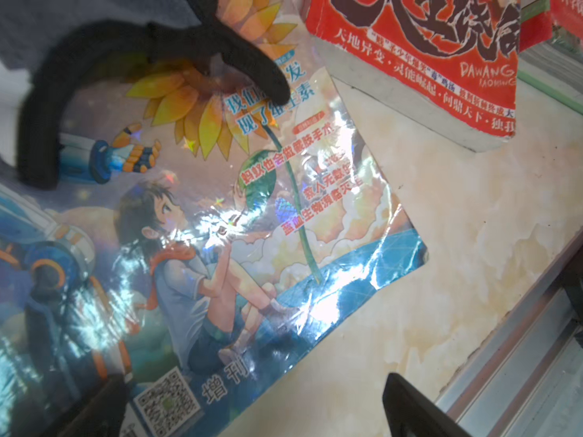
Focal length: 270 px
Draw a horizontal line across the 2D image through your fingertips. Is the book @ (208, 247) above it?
yes
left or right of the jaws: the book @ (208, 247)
left
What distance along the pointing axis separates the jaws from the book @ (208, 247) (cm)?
3.4
